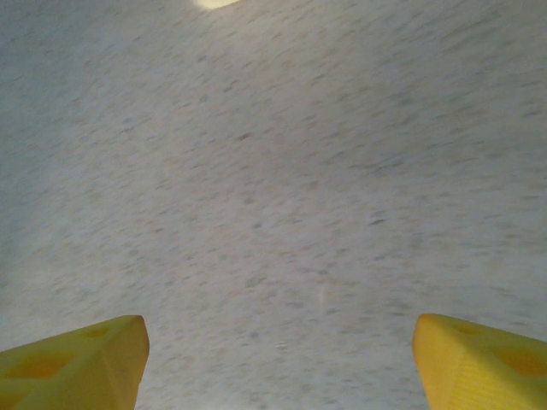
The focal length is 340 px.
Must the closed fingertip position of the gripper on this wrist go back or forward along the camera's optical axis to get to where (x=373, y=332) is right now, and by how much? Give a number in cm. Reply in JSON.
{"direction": "forward", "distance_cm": 8.7}

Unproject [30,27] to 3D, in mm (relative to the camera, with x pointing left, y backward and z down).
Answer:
(243, -330, -180)

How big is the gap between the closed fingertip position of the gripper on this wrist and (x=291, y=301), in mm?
109

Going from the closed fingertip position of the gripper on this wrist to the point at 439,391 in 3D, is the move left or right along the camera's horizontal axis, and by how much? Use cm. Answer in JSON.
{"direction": "right", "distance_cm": 3.8}

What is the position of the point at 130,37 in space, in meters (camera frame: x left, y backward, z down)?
(0.120, -0.276, -0.143)

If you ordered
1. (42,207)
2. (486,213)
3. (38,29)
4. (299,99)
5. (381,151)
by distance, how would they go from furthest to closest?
(38,29) > (42,207) > (299,99) > (381,151) > (486,213)

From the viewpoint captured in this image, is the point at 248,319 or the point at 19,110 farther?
the point at 19,110

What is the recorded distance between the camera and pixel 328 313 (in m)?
0.190

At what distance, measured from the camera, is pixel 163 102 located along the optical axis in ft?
0.834

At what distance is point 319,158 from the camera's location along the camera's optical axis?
20.3cm

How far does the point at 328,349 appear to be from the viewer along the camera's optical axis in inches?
7.41

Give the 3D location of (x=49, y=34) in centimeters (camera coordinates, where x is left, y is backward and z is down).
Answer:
(21.7, -31.8, -16.7)

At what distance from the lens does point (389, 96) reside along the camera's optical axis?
192mm

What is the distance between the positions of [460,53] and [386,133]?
57 mm

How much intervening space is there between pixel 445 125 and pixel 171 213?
18.3 centimetres

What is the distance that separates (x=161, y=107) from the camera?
0.835 ft

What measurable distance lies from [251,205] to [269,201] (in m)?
0.013

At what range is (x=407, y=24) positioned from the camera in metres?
0.192

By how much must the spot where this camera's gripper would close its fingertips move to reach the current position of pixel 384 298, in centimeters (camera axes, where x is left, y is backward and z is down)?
(-5.8, -8.7, 1.4)

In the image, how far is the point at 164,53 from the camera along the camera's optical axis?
260 millimetres

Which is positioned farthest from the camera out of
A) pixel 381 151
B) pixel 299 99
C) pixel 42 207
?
pixel 42 207

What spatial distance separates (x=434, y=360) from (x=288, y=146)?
154mm

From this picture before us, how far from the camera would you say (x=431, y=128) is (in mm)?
181

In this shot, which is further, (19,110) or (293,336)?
(19,110)

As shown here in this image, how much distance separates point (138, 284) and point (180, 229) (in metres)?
0.054

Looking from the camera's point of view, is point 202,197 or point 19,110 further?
point 19,110

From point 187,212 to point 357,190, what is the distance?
0.117 m
